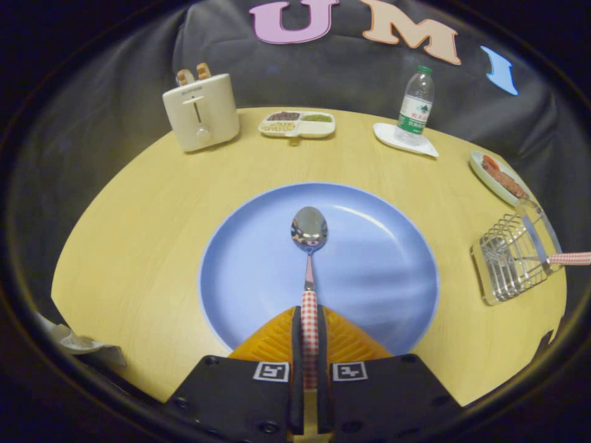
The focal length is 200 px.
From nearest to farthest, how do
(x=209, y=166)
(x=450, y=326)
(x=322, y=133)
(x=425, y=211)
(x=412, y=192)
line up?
(x=450, y=326) < (x=425, y=211) < (x=412, y=192) < (x=209, y=166) < (x=322, y=133)

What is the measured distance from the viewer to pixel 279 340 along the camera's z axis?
94 mm

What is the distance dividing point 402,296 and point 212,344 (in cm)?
18.3

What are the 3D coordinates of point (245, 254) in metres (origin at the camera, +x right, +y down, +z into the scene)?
(-0.050, 0.037, 0.192)

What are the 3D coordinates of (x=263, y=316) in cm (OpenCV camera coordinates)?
(-2.9, 9.2, 15.3)

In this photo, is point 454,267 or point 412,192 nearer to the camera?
point 454,267

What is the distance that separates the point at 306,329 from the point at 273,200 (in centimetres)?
15.7

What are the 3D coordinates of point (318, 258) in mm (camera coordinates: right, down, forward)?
(22, 40, 190)

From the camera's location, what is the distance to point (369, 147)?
34.1cm

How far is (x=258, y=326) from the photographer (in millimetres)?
146

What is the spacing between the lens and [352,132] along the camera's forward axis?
1.265ft

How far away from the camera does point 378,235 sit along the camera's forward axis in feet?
0.656

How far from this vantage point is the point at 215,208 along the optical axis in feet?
0.809

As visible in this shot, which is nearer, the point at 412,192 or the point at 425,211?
the point at 425,211

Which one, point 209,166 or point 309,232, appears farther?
point 209,166

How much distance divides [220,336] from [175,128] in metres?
0.405

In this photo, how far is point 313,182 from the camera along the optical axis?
22.7cm

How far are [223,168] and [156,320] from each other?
267 millimetres

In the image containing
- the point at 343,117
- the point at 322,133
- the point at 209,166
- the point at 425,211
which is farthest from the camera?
the point at 343,117

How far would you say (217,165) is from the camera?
1.028ft

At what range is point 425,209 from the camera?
0.235 m

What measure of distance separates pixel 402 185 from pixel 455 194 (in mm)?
108

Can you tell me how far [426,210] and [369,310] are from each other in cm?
17.7
